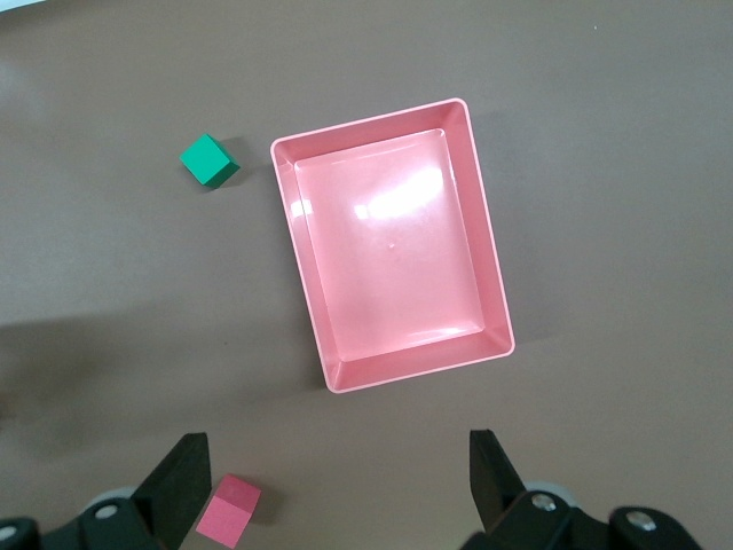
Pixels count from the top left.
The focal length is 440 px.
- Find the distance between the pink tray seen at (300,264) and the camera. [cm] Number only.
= 54.7
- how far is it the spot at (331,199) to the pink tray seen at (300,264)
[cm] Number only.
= 12.7
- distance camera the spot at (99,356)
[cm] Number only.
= 65.1
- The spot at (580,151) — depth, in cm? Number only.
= 62.3
